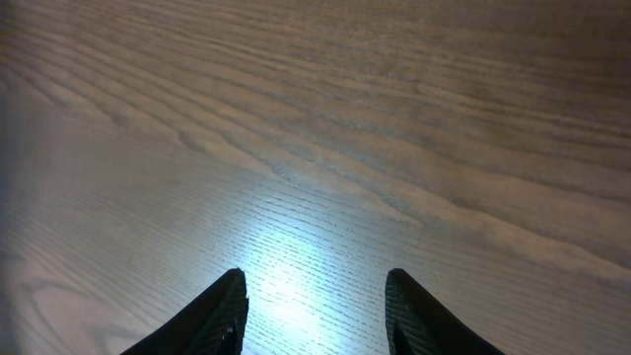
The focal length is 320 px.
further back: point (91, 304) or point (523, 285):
Point (91, 304)
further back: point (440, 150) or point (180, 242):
Point (180, 242)
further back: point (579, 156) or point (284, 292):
Point (284, 292)
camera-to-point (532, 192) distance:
0.192 m
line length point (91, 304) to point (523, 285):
0.386 m
